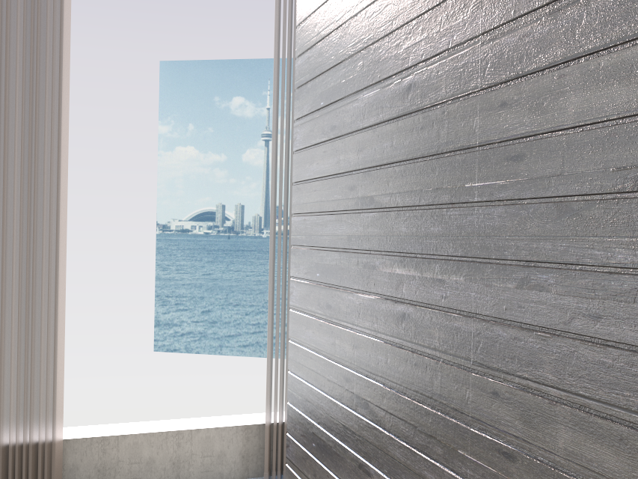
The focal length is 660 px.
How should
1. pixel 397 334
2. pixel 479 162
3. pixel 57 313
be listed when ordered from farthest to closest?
pixel 57 313, pixel 397 334, pixel 479 162

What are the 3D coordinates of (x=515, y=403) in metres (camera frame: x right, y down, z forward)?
(0.40, 0.34, 1.37)

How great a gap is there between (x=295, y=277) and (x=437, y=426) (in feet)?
3.67

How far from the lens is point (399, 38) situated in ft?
6.12

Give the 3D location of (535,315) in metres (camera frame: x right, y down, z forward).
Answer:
(0.43, 0.15, 1.32)

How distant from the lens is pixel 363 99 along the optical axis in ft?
6.82

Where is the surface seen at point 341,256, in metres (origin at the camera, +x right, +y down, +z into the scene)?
(0.07, 0.06, 2.21)

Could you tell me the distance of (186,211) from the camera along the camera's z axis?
33154 mm

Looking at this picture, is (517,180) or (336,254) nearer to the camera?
(517,180)

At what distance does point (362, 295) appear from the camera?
6.74 ft

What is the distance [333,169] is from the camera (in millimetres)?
2292

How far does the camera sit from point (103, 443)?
9.65 feet

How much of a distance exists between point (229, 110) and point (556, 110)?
32.5 metres

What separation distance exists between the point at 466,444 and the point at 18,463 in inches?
81.1

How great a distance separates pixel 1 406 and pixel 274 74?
1.89m

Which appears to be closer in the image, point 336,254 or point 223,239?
point 336,254

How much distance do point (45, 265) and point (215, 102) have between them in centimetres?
3118

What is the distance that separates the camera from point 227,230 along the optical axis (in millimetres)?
32836

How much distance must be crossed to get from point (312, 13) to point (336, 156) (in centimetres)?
63

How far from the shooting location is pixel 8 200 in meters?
2.72

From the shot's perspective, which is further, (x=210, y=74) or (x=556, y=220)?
(x=210, y=74)

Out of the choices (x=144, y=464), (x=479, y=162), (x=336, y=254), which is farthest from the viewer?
(x=144, y=464)

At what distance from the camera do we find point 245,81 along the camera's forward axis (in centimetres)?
3271
